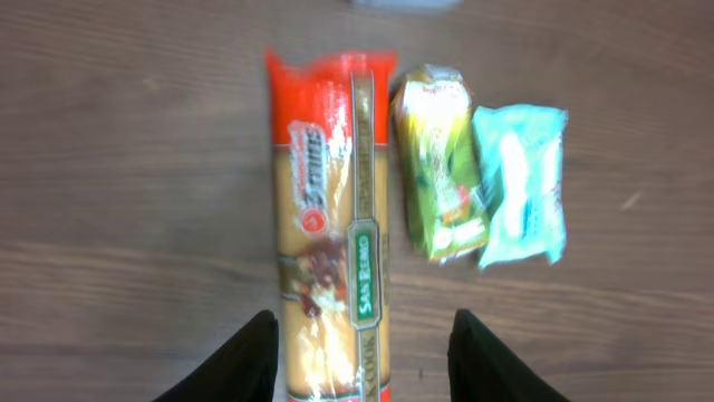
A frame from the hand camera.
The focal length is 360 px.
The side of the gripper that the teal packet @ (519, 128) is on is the right.
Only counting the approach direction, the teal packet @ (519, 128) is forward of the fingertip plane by 20.3 cm.
